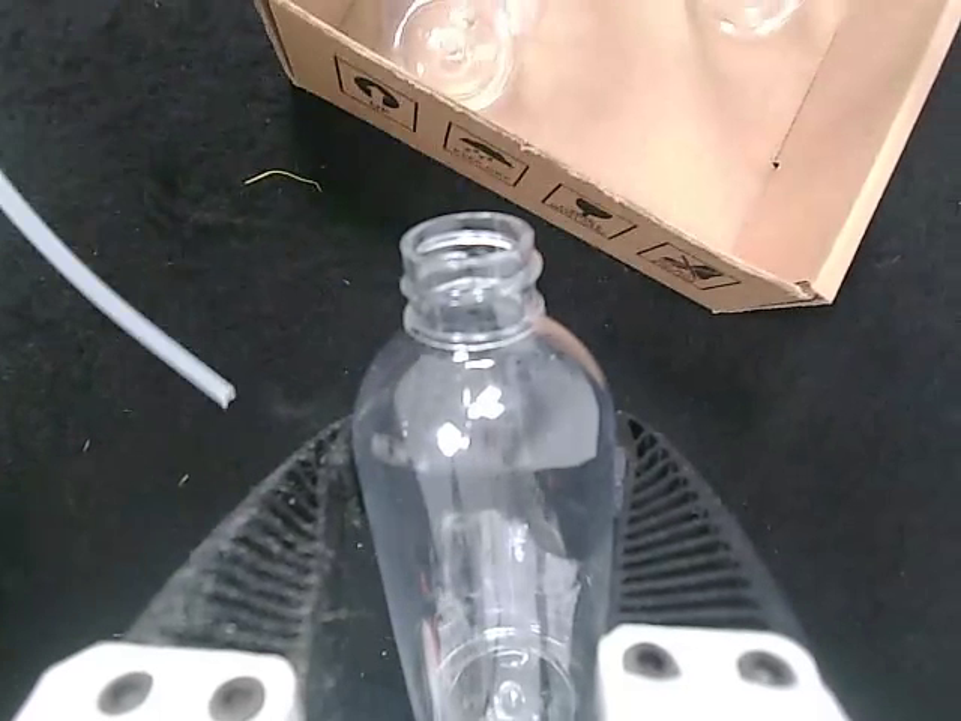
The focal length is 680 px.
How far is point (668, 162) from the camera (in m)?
0.22
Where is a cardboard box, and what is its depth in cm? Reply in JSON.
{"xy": [518, 168], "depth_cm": 18.1}
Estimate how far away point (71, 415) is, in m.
0.20
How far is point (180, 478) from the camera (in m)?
0.20
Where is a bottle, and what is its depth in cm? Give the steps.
Location: (488, 436)
Edges: (356, 467), (614, 467)
Apparent span = 614 - 356 = 258 px
Physical span ≈ 4.4 cm
Depth = focal length × physical span / apparent span = 680 × 4.4 / 258 = 11.6 cm
